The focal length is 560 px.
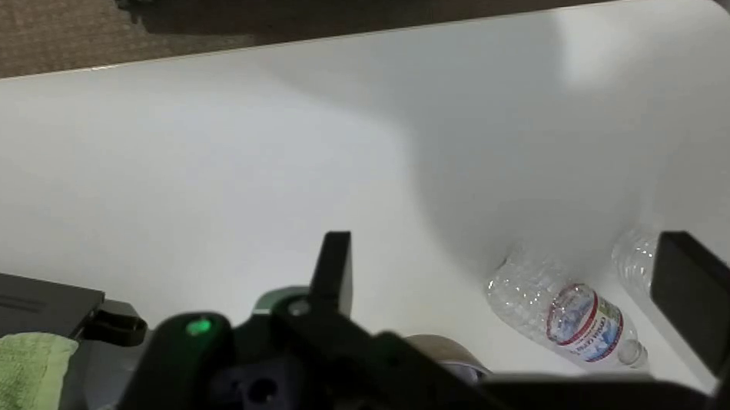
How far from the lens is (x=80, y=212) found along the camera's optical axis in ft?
1.59

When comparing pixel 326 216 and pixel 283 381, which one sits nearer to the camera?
pixel 283 381

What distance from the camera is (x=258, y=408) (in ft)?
0.39

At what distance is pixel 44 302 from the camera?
0.46 metres

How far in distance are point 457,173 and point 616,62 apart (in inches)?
7.12

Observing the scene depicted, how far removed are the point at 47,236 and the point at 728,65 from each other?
25.10 inches

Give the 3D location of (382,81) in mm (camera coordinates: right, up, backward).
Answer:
(15, 108, -488)

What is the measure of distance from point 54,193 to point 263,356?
43.7cm

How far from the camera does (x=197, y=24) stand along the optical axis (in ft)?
3.90

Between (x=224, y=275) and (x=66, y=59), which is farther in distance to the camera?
(x=66, y=59)

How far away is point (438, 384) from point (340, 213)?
0.43 m

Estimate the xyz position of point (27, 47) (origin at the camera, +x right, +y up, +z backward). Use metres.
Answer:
(-0.674, 0.317, -1.161)

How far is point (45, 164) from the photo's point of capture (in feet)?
1.55

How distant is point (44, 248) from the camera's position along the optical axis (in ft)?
1.61

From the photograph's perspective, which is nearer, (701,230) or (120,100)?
(120,100)

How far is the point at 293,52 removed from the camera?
1.548 ft

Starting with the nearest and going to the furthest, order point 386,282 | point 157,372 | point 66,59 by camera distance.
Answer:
point 157,372 < point 386,282 < point 66,59

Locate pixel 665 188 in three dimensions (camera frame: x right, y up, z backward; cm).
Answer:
(30.0, 1.6, -54.6)

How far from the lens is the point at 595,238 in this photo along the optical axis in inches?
21.68

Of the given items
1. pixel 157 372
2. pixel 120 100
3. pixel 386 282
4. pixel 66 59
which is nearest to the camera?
pixel 157 372

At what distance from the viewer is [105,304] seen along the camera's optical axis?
0.50 metres

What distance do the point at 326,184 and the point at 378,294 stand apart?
0.389 ft

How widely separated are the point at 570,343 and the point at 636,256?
0.11 metres
